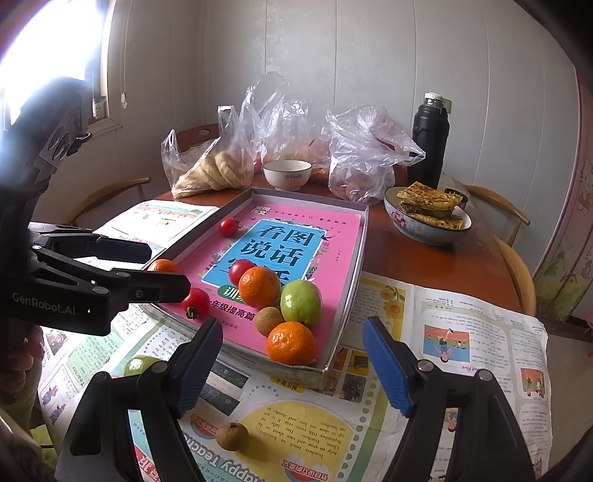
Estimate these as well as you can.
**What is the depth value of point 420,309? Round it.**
roughly 0.24 metres

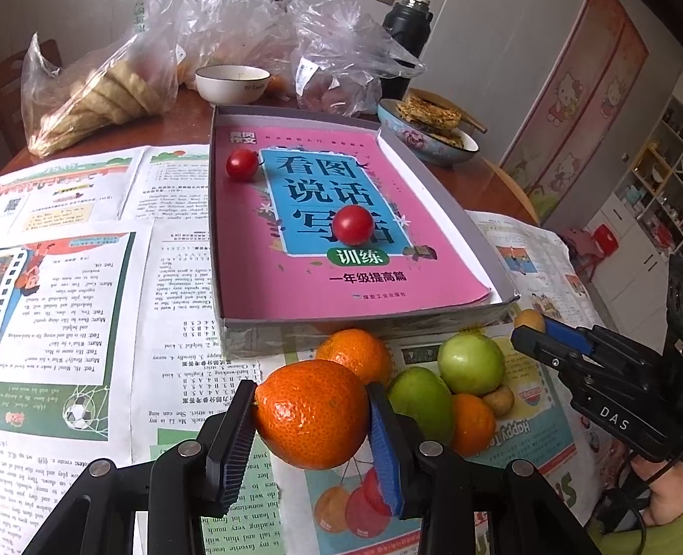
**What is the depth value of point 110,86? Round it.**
roughly 0.25 metres

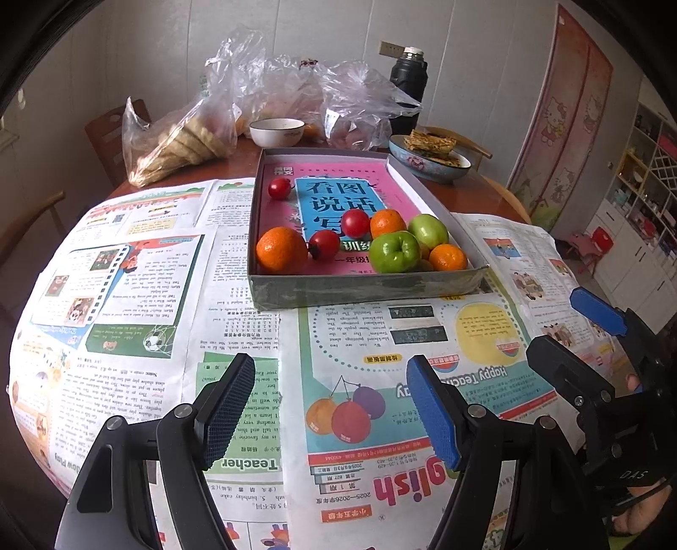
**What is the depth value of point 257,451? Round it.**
roughly 0.14 metres

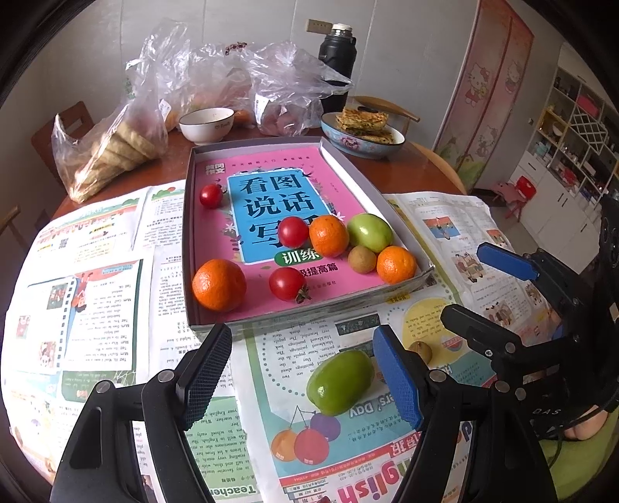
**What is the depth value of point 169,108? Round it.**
roughly 0.37 metres

